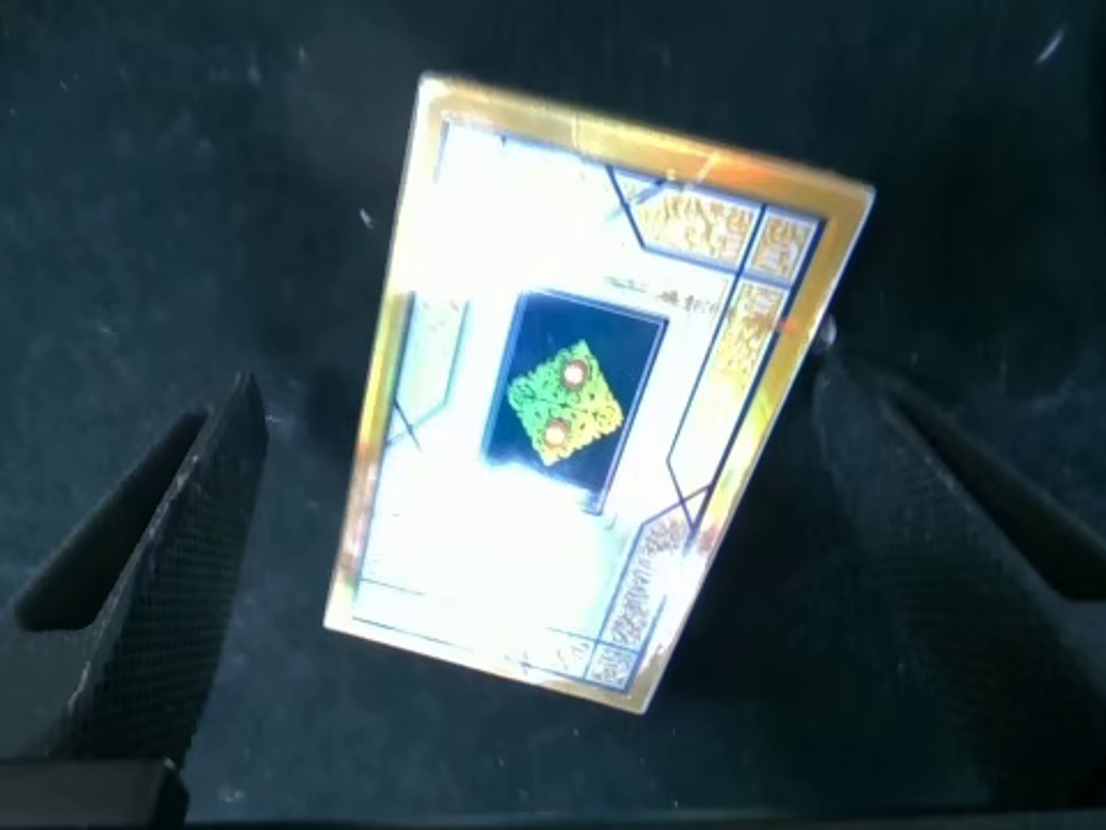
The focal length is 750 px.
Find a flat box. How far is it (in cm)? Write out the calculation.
Position in the image: (591, 395)
Edge pixels: (373, 350), (759, 449)
Apparent size = sqrt((759 - 373)^2 + (449 - 350)^2) = 398 px
True size ≈ 5.9 cm
Distance from the camera = focal length * true size / apparent size = 750 * 5.9 / 398 = 11.1 cm
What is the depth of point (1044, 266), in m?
0.112
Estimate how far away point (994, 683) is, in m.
0.081
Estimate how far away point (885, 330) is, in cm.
11.9
